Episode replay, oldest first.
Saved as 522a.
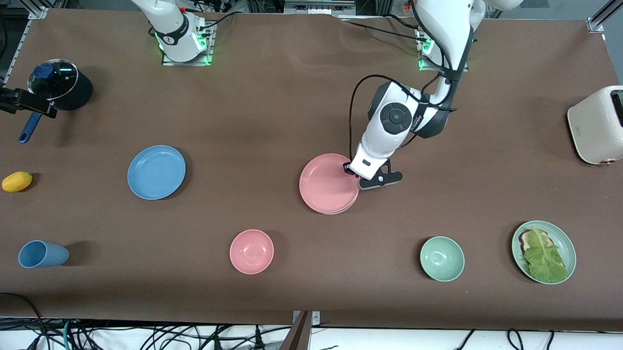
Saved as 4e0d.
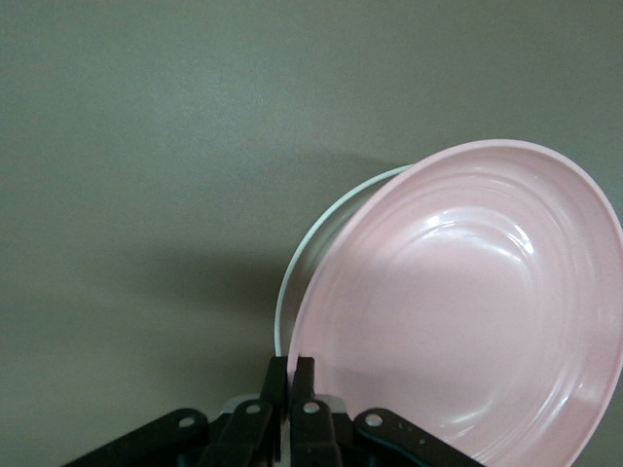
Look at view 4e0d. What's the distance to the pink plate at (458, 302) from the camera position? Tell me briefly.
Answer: Maybe 19.0 centimetres.
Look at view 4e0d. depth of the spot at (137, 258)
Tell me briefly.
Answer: Its depth is about 22.7 centimetres.
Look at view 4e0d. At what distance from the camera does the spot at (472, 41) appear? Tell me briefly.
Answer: Maybe 23.3 centimetres.
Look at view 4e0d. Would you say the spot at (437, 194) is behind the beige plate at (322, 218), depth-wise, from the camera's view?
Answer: no
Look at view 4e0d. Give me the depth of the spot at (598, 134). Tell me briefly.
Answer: It's 24.8 centimetres away.
